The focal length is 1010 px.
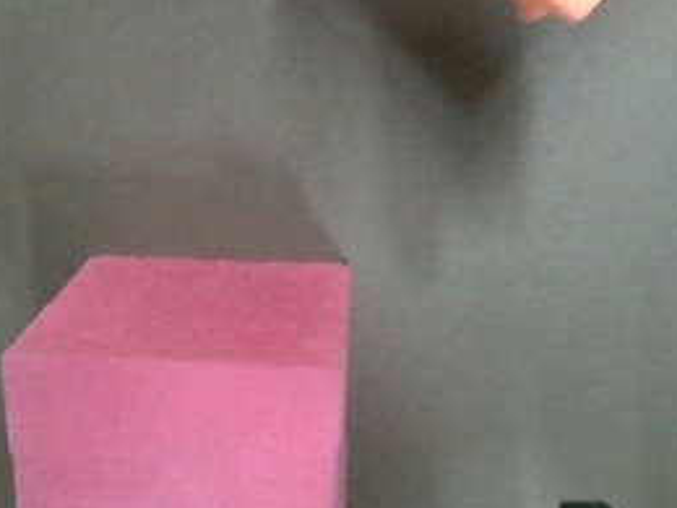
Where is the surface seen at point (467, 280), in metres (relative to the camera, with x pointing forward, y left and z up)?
(0.229, -0.029, -0.006)

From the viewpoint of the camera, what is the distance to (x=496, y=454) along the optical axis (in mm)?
240

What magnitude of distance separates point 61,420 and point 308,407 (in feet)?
0.138

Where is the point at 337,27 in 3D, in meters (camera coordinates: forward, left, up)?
(0.215, 0.000, 0.049)

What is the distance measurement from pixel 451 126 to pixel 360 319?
0.159 ft

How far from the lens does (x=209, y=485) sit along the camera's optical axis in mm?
176

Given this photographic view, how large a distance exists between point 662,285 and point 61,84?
141 mm

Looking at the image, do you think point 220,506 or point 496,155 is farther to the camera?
point 496,155

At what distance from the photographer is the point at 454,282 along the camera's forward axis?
22.9 centimetres

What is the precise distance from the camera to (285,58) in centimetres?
21.7

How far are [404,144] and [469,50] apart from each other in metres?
0.025

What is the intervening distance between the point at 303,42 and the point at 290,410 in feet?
0.274

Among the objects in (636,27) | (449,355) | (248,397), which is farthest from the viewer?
(449,355)

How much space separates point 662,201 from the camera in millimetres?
224

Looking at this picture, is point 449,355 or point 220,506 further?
point 449,355

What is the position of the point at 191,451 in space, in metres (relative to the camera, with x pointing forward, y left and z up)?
(0.175, 0.025, -0.033)

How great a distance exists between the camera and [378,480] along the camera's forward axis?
24.2 centimetres

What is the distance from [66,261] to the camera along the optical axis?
22.9cm

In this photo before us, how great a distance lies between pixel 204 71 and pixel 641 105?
0.313 feet

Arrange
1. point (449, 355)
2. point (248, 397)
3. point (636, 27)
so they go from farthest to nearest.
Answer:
1. point (449, 355)
2. point (636, 27)
3. point (248, 397)

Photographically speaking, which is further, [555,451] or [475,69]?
[555,451]

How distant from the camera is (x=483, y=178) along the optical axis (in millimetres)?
223

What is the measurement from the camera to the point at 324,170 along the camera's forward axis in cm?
22.3
